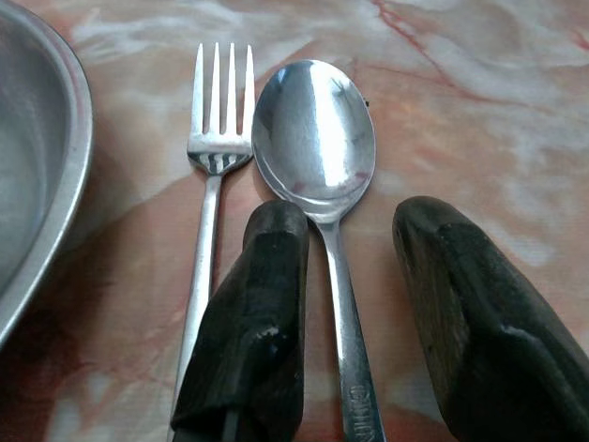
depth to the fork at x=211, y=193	11.4 cm
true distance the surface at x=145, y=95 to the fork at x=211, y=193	6.2 cm
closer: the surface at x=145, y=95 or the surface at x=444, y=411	the surface at x=444, y=411
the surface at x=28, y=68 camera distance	12.1 cm
